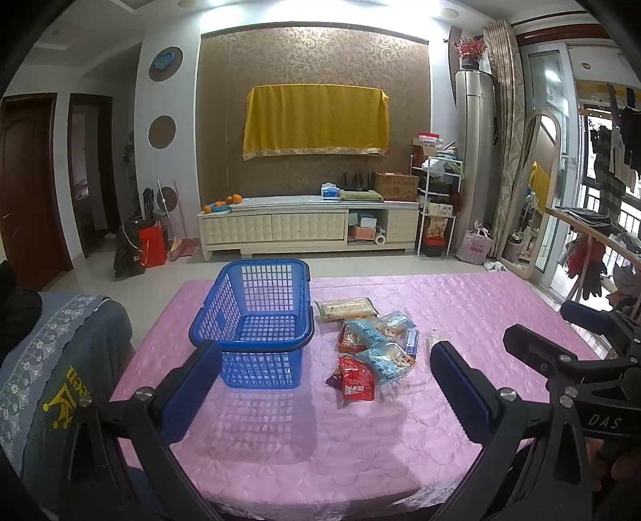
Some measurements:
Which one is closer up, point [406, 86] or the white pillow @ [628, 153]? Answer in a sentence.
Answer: I don't see a white pillow.
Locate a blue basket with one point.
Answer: [257, 317]
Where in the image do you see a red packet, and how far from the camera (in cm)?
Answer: [355, 379], 36.0 centimeters
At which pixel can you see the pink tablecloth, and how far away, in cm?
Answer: [361, 441], 27.5 centimeters
